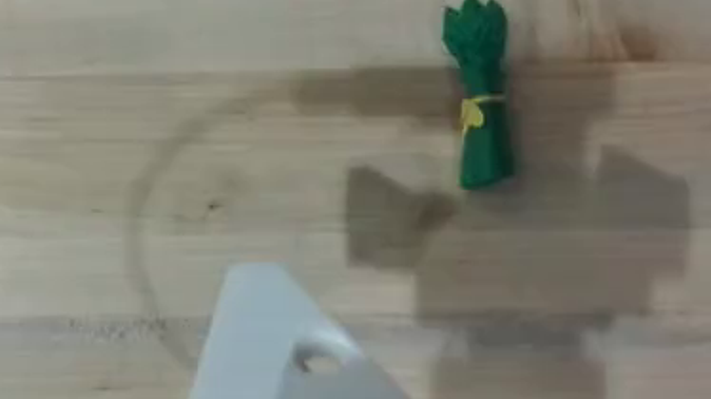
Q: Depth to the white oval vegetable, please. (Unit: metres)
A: not visible
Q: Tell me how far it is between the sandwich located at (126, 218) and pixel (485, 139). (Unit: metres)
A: can't see any sandwich
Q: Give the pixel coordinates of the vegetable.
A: (480, 116)
